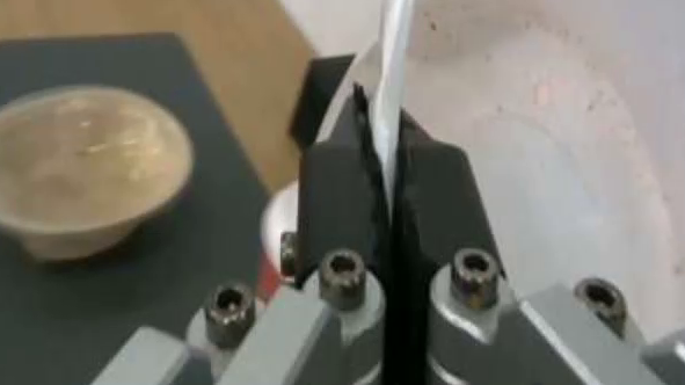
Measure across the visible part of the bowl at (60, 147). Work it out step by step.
Real span ≈ 15.7 cm
Edge pixels: (22, 97), (128, 234)
Span in the image = sqrt((128 - 22)^2 + (234 - 97)^2) = 173 px
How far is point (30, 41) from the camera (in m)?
0.729
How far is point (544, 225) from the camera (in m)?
0.199
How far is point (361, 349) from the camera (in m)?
0.087
